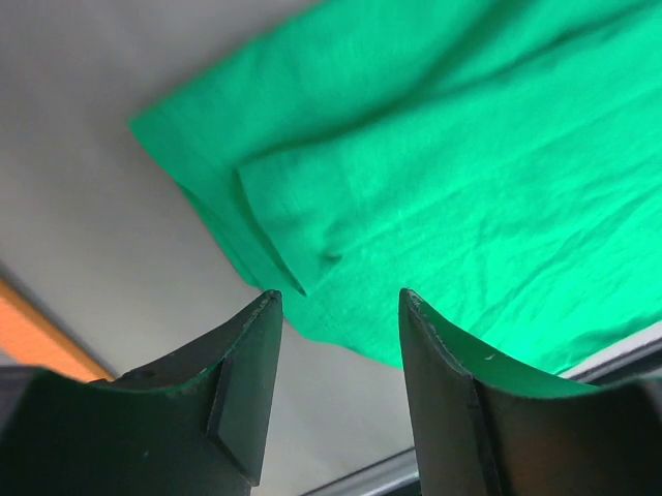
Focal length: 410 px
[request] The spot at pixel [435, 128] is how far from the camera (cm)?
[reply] The camera is 18.2 cm from the spot at pixel [435, 128].
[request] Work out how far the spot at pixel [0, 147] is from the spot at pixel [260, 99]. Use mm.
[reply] It's about 108 mm.
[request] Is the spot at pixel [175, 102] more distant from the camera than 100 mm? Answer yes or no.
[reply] Yes
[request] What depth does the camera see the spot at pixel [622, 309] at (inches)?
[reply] It's roughly 11.5 in from the lens.
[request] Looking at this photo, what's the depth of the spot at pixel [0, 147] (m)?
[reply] I'd estimate 0.164 m.
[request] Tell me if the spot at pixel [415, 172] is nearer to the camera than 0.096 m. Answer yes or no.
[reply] No
